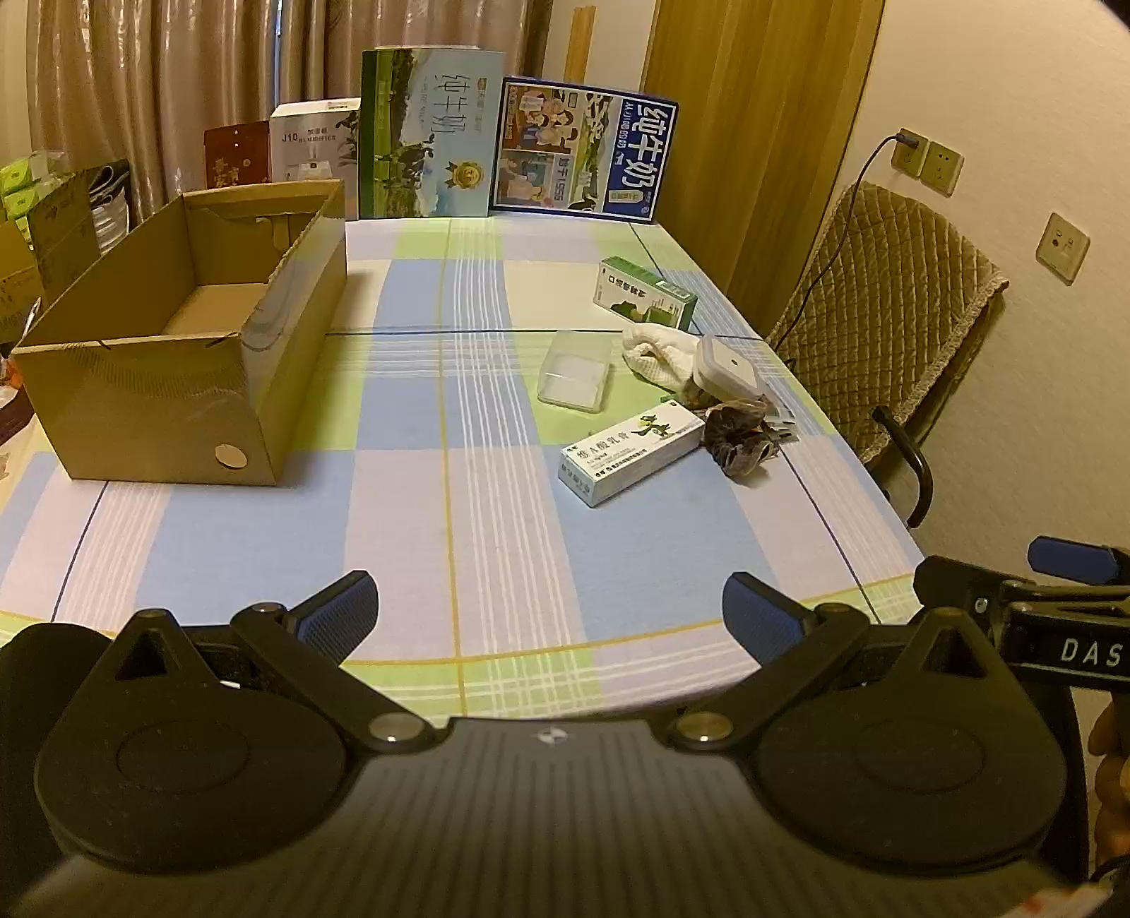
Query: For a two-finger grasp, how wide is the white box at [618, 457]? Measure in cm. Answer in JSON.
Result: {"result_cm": 4.6}
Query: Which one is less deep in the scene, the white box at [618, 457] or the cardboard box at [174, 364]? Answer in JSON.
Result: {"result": "cardboard box"}
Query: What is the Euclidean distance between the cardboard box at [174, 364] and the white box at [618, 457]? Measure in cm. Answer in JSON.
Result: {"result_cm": 31.3}
